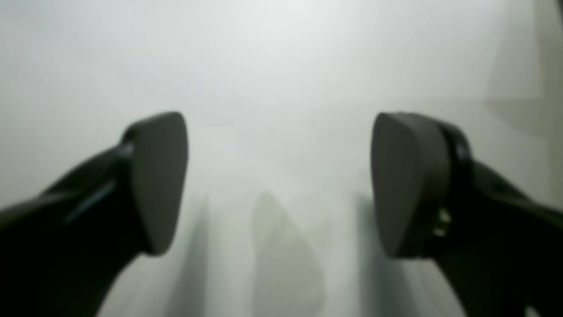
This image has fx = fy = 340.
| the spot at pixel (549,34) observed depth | 142 mm |
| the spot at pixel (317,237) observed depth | 144 mm |
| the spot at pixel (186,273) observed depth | 148 mm |
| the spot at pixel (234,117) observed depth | 152 mm |
